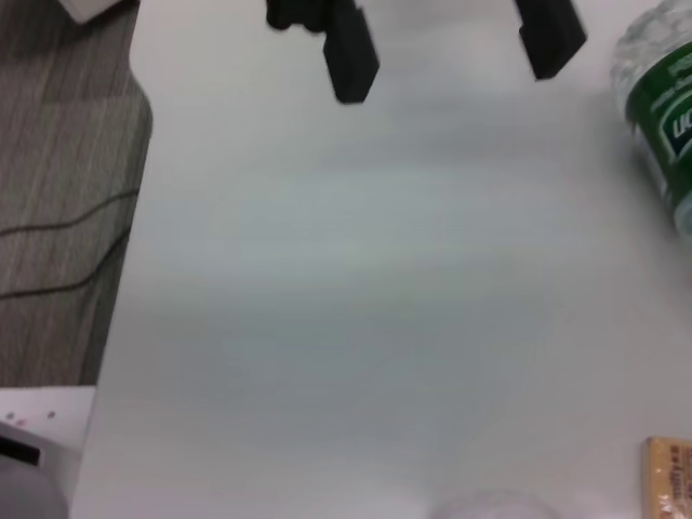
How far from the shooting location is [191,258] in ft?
0.997

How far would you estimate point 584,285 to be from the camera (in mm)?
267

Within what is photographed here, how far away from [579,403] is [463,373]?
43 millimetres

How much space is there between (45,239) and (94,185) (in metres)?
0.133

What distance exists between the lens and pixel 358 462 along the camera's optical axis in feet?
0.814

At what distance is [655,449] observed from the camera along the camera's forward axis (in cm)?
22.5

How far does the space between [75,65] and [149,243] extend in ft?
4.212

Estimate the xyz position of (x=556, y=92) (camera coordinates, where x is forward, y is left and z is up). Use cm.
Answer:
(31.5, -9.7, 8.1)

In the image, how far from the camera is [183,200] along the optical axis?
32.1cm

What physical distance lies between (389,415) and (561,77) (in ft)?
0.603

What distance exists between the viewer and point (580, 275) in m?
0.270

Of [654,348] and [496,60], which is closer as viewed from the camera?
[654,348]

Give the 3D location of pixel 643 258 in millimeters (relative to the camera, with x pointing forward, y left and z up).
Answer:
(268, -118, 1)

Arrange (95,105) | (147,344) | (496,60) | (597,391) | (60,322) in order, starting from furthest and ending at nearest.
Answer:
1. (95,105)
2. (60,322)
3. (496,60)
4. (147,344)
5. (597,391)

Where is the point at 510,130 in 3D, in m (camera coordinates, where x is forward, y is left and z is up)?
(0.309, -0.074, 0.062)

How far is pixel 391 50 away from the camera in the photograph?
34.5 centimetres

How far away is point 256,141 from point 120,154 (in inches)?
41.02

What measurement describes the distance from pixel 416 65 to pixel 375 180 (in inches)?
2.85

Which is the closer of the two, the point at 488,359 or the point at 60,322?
the point at 488,359

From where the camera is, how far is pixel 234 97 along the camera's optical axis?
1.142 feet

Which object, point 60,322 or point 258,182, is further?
point 60,322

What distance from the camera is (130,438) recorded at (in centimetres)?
26.7

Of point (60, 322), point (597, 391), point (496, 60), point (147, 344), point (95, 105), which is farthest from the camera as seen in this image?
point (95, 105)
